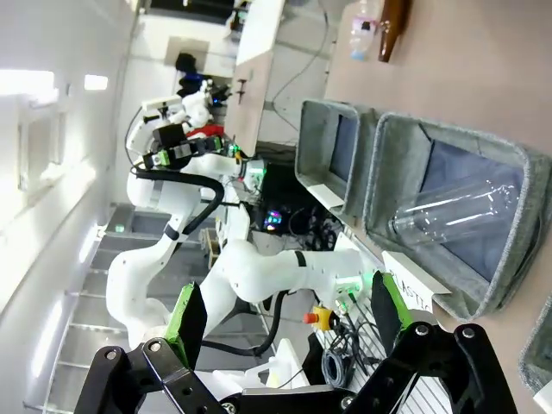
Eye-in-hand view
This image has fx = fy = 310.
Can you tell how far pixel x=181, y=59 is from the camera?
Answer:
About 4.14 m.
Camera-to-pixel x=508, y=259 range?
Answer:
About 0.27 m.
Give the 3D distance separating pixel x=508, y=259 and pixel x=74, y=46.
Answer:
About 4.02 m.
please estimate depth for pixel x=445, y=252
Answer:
About 0.43 m.
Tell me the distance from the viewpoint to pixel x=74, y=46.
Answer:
About 2.65 m.
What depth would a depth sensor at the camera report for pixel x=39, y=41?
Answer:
About 1.98 m.
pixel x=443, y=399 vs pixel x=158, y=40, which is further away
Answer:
Pixel x=158, y=40.
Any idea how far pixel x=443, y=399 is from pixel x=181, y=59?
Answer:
About 4.86 m.
